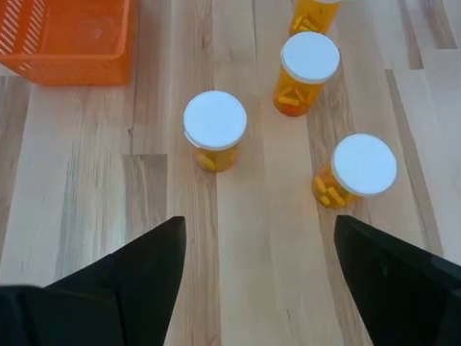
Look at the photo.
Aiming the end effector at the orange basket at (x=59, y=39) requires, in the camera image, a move up.
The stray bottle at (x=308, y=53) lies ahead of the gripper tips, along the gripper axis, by 164 millimeters.
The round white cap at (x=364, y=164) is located 135 millimeters from the end effector's fingertips.
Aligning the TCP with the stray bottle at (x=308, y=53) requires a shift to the right.
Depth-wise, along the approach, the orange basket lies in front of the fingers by 240 millimeters.
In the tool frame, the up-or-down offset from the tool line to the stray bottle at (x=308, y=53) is 63 millimeters up.
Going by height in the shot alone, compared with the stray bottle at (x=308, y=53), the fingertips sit lower.
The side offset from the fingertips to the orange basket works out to 188 millimeters left.
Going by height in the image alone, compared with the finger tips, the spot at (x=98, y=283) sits lower.
